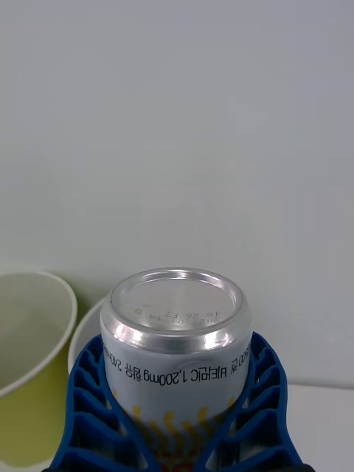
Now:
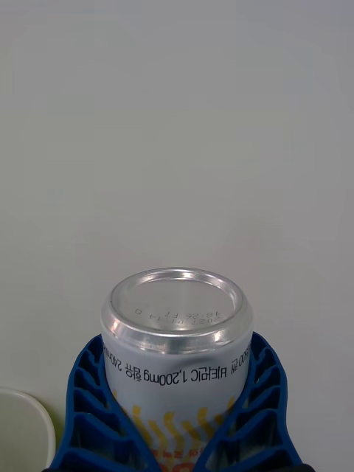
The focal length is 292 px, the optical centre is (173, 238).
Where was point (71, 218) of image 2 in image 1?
[70, 141]
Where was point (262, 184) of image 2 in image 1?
[210, 110]
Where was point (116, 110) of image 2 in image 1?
[99, 52]
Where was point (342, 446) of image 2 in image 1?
[261, 280]
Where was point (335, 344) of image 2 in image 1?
[257, 218]
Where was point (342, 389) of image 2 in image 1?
[261, 246]
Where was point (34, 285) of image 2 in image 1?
[45, 196]
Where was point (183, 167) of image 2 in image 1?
[153, 99]
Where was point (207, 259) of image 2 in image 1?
[174, 166]
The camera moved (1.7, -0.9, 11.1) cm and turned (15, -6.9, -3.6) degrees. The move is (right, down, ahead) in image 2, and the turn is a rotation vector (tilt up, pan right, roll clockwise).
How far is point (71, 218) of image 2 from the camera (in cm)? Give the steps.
Match in image 1: (70, 141)
Lens distortion: small
With the camera's turn undone = (70, 141) rotated by (-15, 6.9, 3.6) degrees = (116, 218)
Disparity in x = 116 - 71 = 45 px
Pixels from centre = 116 - 173 = -57 px
Depth = (focal length * move right - pixels from centre * move ahead) / disparity = (292 * 1.7 - (-57) * 11.1) / 45 = (496.4 - (-632.7)) / 45 = 1129.1 / 45 = 25.1 cm
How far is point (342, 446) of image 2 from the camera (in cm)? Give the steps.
Match in image 1: (261, 280)
Lens distortion: too large to triangulate
Depth ~ 24.4 cm
